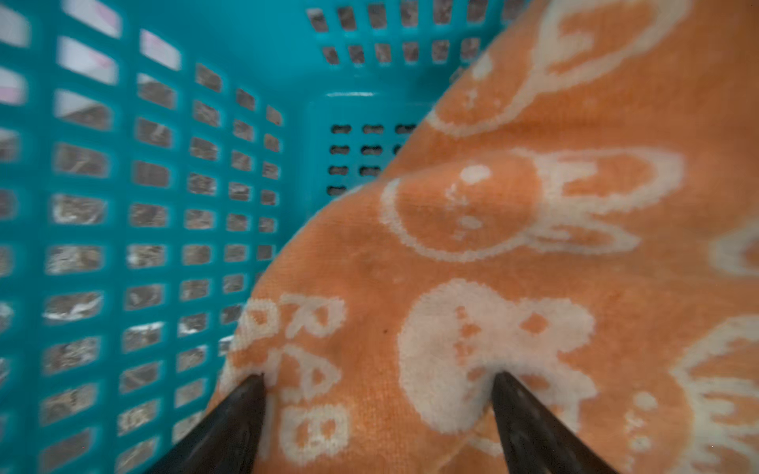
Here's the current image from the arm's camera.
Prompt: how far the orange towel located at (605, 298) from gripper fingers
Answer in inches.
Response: That's about 3.1 in.

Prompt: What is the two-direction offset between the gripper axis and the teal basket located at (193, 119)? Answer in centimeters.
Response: The alignment correction needed for the teal basket located at (193, 119) in the gripper's frame is 5.5 cm left and 8.1 cm up.

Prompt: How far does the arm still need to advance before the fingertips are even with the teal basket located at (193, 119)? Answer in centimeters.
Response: The teal basket located at (193, 119) is 2.7 cm ahead.

